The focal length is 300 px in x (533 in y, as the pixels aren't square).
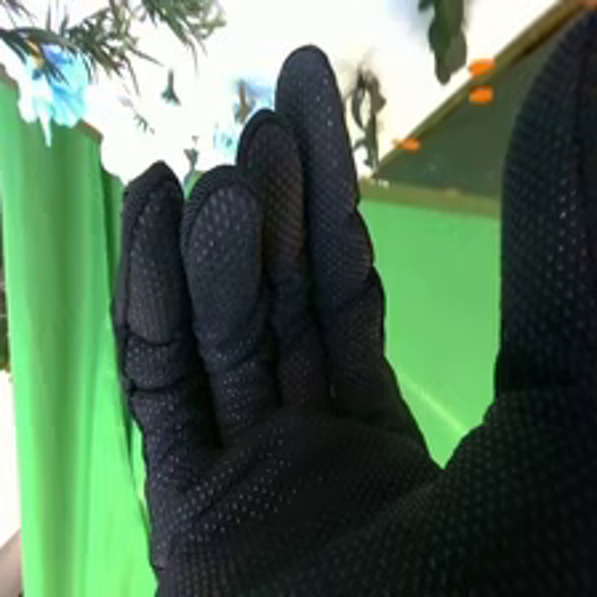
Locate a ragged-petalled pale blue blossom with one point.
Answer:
(51,86)

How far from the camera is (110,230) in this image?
37.24 inches
